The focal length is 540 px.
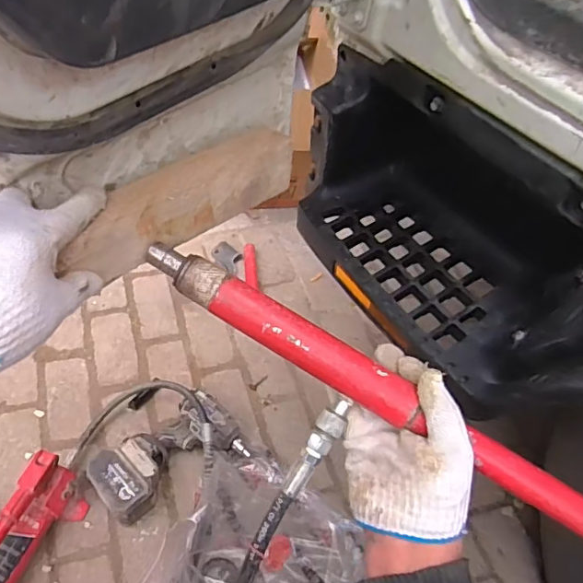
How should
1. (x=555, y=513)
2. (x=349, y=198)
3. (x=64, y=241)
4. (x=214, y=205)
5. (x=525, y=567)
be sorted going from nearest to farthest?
(x=64, y=241) → (x=555, y=513) → (x=214, y=205) → (x=349, y=198) → (x=525, y=567)

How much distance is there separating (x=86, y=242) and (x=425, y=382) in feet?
0.956

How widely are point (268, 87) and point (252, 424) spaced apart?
0.657 metres

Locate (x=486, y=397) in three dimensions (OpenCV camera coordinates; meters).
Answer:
(0.199, 0.111, 0.579)

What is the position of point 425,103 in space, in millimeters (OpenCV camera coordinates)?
(146, -209, 630)

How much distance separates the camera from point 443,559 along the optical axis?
40.5 centimetres

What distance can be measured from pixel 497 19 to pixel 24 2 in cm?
44.6

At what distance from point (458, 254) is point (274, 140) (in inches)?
12.42

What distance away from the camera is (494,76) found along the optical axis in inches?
21.68

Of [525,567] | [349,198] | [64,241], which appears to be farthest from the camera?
[525,567]

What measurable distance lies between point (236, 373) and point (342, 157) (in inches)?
19.71

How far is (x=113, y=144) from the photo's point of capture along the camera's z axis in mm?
461

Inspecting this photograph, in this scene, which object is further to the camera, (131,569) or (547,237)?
(131,569)

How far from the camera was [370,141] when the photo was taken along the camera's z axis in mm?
811

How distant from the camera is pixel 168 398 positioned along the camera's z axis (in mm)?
1040

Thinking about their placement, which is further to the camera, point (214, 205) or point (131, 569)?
point (131, 569)

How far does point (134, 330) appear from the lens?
1.142 meters

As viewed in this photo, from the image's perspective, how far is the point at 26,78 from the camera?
320 millimetres

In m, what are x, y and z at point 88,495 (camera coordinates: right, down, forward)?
(-0.354, 0.355, 0.894)

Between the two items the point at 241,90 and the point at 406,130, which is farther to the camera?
the point at 406,130

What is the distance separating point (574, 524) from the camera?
0.448m

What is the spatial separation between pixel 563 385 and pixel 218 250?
937 mm

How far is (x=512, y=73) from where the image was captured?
1.764 feet
